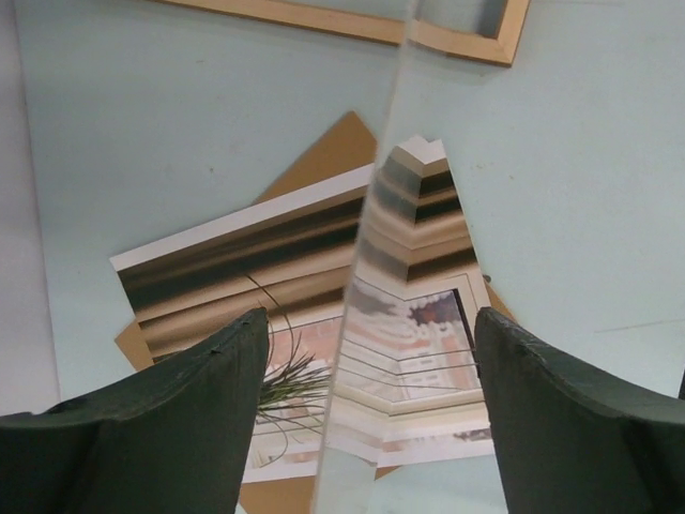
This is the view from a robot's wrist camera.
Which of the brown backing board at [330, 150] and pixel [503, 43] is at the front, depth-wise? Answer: Pixel [503, 43] is the nearer one.
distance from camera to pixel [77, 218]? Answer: Approximately 560 mm.
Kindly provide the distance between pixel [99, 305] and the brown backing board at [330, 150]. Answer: My estimate is 357 mm.
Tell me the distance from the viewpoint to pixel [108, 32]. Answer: Roughly 490 mm.
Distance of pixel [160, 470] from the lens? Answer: Its depth is about 75 mm.
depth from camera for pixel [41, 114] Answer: The depth is 544 mm.
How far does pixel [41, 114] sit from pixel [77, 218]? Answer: 123 mm
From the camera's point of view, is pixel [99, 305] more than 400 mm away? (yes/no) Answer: yes
